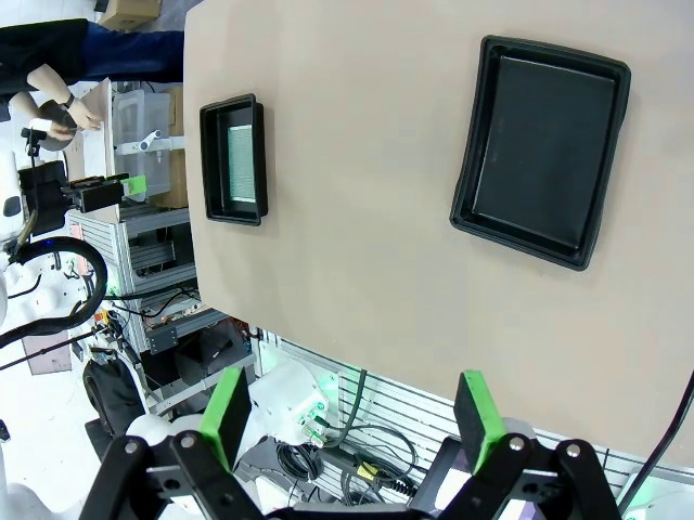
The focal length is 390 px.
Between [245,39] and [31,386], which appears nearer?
[245,39]

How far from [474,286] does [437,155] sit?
0.475ft

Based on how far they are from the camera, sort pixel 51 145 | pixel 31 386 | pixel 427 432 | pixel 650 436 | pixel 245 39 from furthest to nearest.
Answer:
pixel 31 386 > pixel 51 145 > pixel 427 432 > pixel 245 39 > pixel 650 436

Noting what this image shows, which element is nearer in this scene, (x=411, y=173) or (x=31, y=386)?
(x=411, y=173)

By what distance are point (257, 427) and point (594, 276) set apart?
2.044 feet

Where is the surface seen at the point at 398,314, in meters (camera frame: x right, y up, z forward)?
(0.064, -0.054, 0.472)

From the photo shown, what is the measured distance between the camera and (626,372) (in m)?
0.313

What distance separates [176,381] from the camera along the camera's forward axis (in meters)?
2.510

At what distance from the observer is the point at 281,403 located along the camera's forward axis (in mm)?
725

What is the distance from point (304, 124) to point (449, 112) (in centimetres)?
20.2

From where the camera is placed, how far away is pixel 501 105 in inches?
13.05

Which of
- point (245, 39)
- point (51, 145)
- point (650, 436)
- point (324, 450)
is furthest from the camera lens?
point (51, 145)

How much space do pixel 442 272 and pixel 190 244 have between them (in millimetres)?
1876

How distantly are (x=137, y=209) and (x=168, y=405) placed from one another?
100.5cm

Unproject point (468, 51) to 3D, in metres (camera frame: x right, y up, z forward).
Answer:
(0.124, 0.221, 0.334)

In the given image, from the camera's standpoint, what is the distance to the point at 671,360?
0.913 ft

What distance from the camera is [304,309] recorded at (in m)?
0.575

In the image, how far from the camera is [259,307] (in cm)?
64.4

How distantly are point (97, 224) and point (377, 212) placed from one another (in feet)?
5.291

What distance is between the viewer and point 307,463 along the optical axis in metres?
0.865

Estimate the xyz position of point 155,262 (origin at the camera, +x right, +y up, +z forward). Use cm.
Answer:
(-109.0, 4.7, 204.4)

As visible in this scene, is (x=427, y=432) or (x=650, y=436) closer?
(x=650, y=436)

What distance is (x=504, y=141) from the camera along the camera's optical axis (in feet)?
1.118
